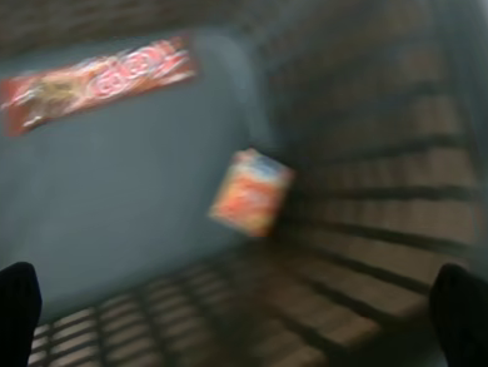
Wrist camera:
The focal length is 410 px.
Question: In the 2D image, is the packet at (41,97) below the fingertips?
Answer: No.

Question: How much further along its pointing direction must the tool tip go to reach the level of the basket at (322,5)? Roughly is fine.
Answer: Approx. 0.27 m.

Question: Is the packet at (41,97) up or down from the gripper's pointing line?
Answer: Down.

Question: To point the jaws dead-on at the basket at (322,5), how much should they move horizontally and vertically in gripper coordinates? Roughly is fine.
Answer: 0.07 m right, 0.03 m up.

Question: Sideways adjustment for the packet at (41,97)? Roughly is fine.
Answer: 0.17 m left.

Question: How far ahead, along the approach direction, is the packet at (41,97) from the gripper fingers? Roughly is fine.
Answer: Approx. 0.27 m.

